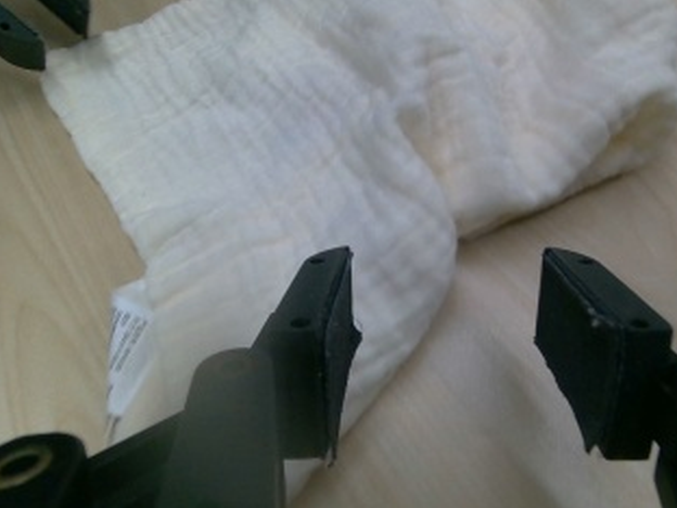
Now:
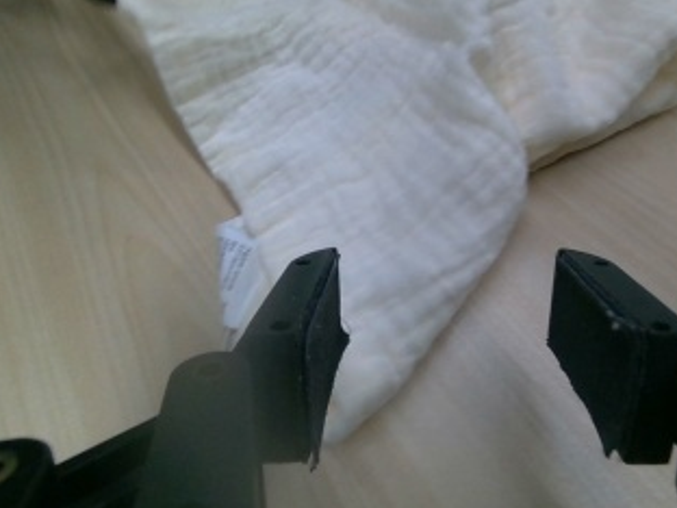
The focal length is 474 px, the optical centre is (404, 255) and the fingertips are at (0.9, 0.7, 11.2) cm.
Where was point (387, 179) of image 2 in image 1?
[307, 243]
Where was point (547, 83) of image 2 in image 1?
[484, 150]
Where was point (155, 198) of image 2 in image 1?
[55, 257]
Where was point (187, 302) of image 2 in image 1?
[76, 383]
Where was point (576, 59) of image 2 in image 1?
[523, 118]
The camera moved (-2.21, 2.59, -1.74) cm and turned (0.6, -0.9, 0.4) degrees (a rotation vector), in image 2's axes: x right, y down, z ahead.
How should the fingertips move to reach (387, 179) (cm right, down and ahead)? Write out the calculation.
Same point in image 1: (307, 243)
Lens distortion: small
Corrected for the turn = (307, 243) rotated by (-0.6, 0.9, -0.4) degrees = (315, 249)
Shift in x = 315 − 387 = -72 px
Pixels from centre = 315 − 404 = -89 px
Depth = (focal length × move right − pixels from centre × move ahead) / shift = (474 × (-2.21) − (-89) × (-1.74)) / (-72) = (-1047.54 − 154.86) / (-72) = -1202.4 / (-72) = 16.7 cm
Right of the camera = (x − centre x) × depth / focal length = (387 − 404) × 16.7 / 474 = -0.6 cm
Down from the camera = (y − centre y) × depth / focal length = (179 − 255) × 16.7 / 474 = -2.7 cm
From the fingertips = (right, down, depth) − fingertips = (-0.6, -2.7, 16.7) − (0.9, 0.7, 11.2) = (-1.5, -3.4, 5.5) cm
Is that point where the fingertips would close? no
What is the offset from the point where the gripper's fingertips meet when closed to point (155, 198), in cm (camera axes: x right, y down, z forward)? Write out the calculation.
Same point in image 1: (55, 257)
Lens distortion: small
Corrected for the turn = (55, 257) rotated by (-0.6, 0.9, -0.4) degrees = (66, 264)
Shift in x = 66 − 155 = -89 px
Pixels from centre = 66 − 404 = -338 px
Depth = (focal length × move right − pixels from centre × move ahead) / shift = (474 × (-2.21) − (-338) × (-1.74)) / (-89) = (-1047.54 − 588.12) / (-89) = -1635.66 / (-89) = 18.4 cm
Right of the camera = (x − centre x) × depth / focal length = (155 − 404) × 18.4 / 474 = -9.7 cm
Down from the camera = (y − centre y) × depth / focal length = (198 − 255) × 18.4 / 474 = -2.2 cm
From the fingertips = (right, down, depth) − fingertips = (-9.7, -2.2, 18.4) − (0.9, 0.7, 11.2) = (-10.6, -2.9, 7.2) cm
Is that point where the fingertips would close? no
